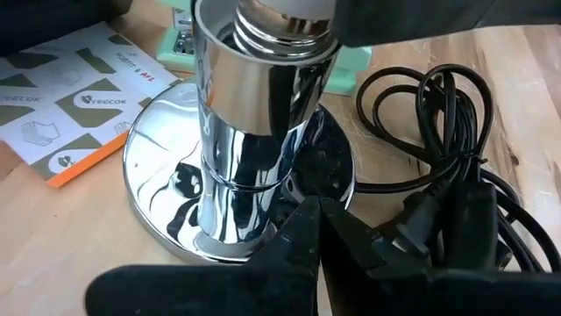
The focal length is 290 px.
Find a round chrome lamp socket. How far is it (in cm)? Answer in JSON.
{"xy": [238, 149], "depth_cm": 7.3}
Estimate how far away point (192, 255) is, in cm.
9.9
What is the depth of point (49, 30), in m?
0.13
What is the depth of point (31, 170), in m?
0.11
